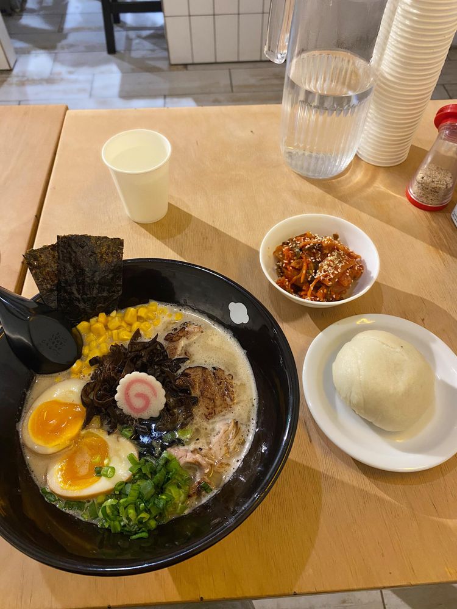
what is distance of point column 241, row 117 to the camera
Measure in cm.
around 68.6 centimetres
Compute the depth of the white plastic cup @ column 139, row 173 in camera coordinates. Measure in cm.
around 53.4 centimetres
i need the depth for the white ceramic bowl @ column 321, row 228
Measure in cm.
around 55.5 centimetres
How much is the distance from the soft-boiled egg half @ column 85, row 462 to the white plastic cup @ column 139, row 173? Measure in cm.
around 24.4 centimetres
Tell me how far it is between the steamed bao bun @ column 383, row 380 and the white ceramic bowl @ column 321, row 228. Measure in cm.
around 16.5 centimetres
